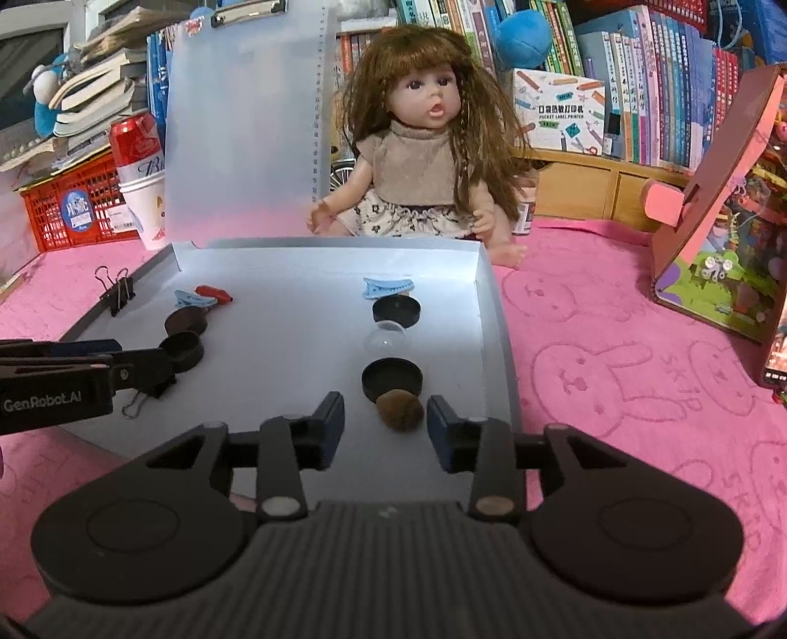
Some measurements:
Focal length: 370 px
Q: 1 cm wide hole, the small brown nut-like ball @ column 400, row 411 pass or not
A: no
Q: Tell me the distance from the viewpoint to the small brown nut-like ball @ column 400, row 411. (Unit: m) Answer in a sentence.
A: The range from the camera to the small brown nut-like ball @ column 400, row 411 is 0.17 m.
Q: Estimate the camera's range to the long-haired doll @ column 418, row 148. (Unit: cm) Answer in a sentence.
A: In camera coordinates, the long-haired doll @ column 418, row 148 has a depth of 32 cm.
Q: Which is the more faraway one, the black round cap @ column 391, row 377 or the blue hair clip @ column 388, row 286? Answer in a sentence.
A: When the black round cap @ column 391, row 377 and the blue hair clip @ column 388, row 286 are compared by camera distance, the farther is the blue hair clip.
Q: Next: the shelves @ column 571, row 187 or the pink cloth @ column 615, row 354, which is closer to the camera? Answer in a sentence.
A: Depth-wise, of the shelves @ column 571, row 187 and the pink cloth @ column 615, row 354, the nearer is the pink cloth.
